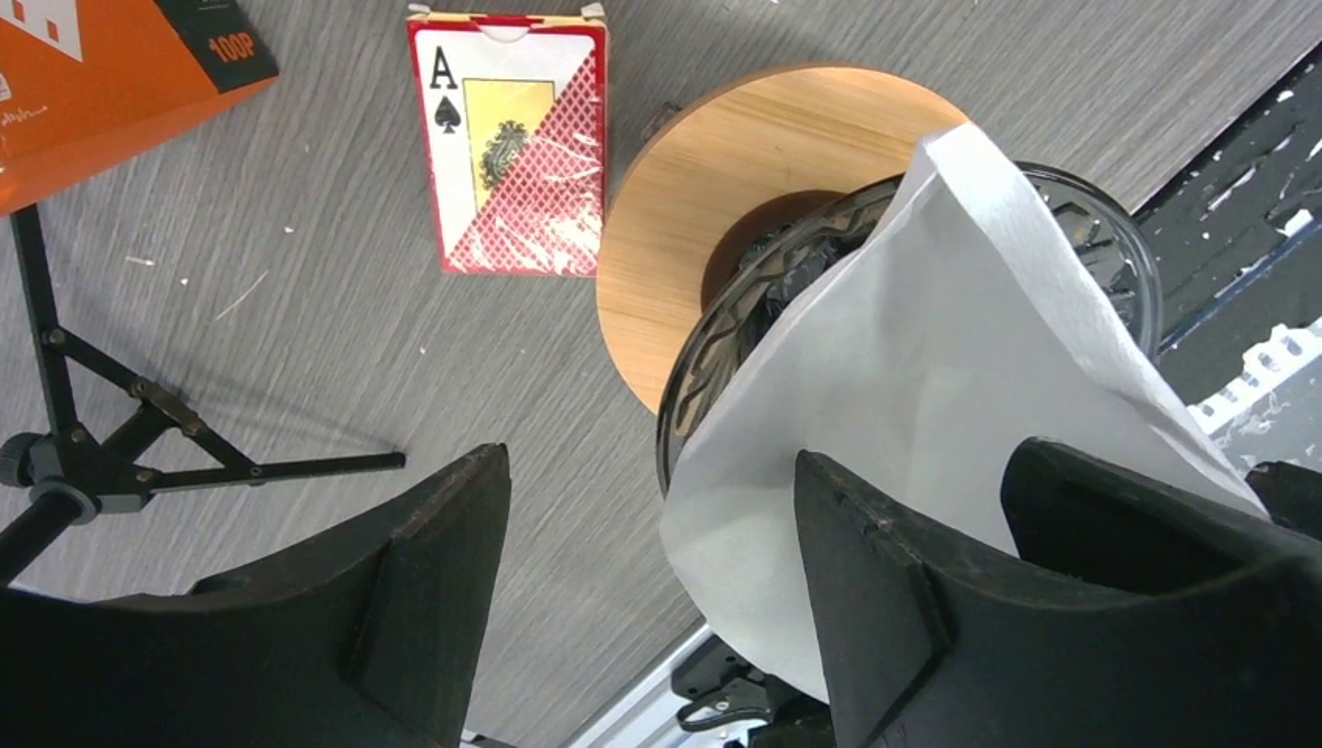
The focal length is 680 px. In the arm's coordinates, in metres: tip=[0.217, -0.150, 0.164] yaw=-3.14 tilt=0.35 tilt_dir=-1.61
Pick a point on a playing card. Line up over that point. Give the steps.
Playing card: pixel (512, 70)
Going straight down, the gripper lands at: (649, 341)
Gap right in the picture ~ -0.046 m
Gap up in the picture ~ 0.067 m
Picture right, in the arm's axes = (cos(yaw), sin(yaw)) = (cos(-3.14), sin(-3.14)) = (-1.000, -0.002)
Picture up, in the arm's axes = (-sin(yaw), cos(yaw)) = (0.002, -1.000)
Move = gap right * picture right + gap up * picture up = -0.046 * (-1.000, -0.002) + 0.067 * (0.002, -1.000) = (0.046, -0.067) m
New position = tip + move = (0.217, -0.150) + (0.046, -0.067) = (0.263, -0.217) m
Distance to move = sqrt(0.046**2 + (-0.067)**2) = 0.081 m
Lined up already (within 0.02 m)? 0.081 >= 0.02, so no
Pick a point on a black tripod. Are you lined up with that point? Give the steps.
Black tripod: pixel (80, 471)
Going straight down, the gripper lands at: (649, 341)
Gap right in the picture ~ -0.221 m
Gap up in the picture ~ -0.070 m
Picture right, in the arm's axes = (cos(yaw), sin(yaw)) = (cos(-3.14), sin(-3.14)) = (-1.000, -0.002)
Picture up, in the arm's axes = (-sin(yaw), cos(yaw)) = (0.002, -1.000)
Move = gap right * picture right + gap up * picture up = -0.221 * (-1.000, -0.002) + (-0.070) * (0.002, -1.000) = (0.221, 0.070) m
New position = tip + move = (0.217, -0.150) + (0.221, 0.070) = (0.438, -0.080) m
Distance to move = sqrt(0.221**2 + 0.070**2) = 0.232 m
Lined up (within 0.02 m)? 0.232 >= 0.02, so no
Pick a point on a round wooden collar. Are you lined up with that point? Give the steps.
Round wooden collar: pixel (800, 133)
Going straight down, the gripper lands at: (649, 341)
Gap right in the picture ~ 0.038 m
Gap up in the picture ~ 0.060 m
Picture right, in the arm's axes = (cos(yaw), sin(yaw)) = (cos(-3.14), sin(-3.14)) = (-1.000, -0.002)
Picture up, in the arm's axes = (-sin(yaw), cos(yaw)) = (0.002, -1.000)
Move = gap right * picture right + gap up * picture up = 0.038 * (-1.000, -0.002) + 0.060 * (0.002, -1.000) = (-0.038, -0.060) m
New position = tip + move = (0.217, -0.150) + (-0.038, -0.060) = (0.179, -0.210) m
Distance to move = sqrt((-0.038)**2 + (-0.060)**2) = 0.071 m
Lined up (within 0.02 m)? 0.071 >= 0.02, so no
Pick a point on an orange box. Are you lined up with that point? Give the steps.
Orange box: pixel (122, 69)
Going straight down, the gripper lands at: (649, 341)
Gap right in the picture ~ -0.136 m
Gap up in the picture ~ 0.073 m
Picture right, in the arm's axes = (cos(yaw), sin(yaw)) = (cos(-3.14), sin(-3.14)) = (-1.000, -0.002)
Picture up, in the arm's axes = (-sin(yaw), cos(yaw)) = (0.002, -1.000)
Move = gap right * picture right + gap up * picture up = -0.136 * (-1.000, -0.002) + 0.073 * (0.002, -1.000) = (0.136, -0.073) m
New position = tip + move = (0.217, -0.150) + (0.136, -0.073) = (0.353, -0.223) m
Distance to move = sqrt(0.136**2 + (-0.073)**2) = 0.154 m
Lined up (within 0.02 m)? 0.154 >= 0.02, so no
